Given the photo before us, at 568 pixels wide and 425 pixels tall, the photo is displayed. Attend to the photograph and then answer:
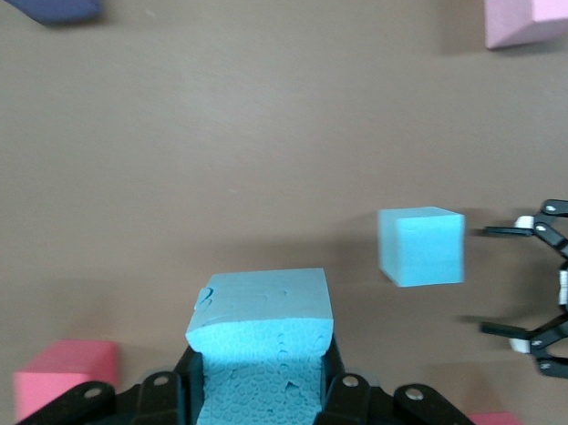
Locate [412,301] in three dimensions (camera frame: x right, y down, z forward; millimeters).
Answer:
(138, 96, 376)

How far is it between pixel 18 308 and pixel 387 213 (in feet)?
1.277

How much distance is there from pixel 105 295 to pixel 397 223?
0.300m

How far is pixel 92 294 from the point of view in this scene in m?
0.365

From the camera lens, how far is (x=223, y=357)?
12.8cm

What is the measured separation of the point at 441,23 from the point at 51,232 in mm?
435

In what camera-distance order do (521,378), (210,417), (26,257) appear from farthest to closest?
(521,378)
(26,257)
(210,417)

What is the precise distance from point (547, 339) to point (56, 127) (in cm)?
48.8

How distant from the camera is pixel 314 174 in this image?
35.3 cm

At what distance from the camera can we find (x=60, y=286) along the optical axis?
0.363m

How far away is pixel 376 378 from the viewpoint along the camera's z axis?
0.388 meters

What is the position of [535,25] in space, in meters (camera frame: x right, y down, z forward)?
(0.205, -0.153, 0.286)

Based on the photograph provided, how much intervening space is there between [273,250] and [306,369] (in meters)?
0.236

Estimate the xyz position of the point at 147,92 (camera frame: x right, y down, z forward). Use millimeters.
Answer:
(-130, -115, 338)

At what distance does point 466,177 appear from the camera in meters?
0.358

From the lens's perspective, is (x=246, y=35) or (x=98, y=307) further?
(x=98, y=307)

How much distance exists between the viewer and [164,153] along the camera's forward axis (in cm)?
34.6

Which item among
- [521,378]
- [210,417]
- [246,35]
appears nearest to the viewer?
[210,417]

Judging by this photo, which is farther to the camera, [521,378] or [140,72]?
[521,378]

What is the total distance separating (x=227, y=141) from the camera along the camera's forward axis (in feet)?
1.137

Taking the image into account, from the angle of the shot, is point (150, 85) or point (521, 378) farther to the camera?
point (521, 378)

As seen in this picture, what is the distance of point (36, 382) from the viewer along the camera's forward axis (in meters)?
0.314

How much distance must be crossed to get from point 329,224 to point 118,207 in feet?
0.696
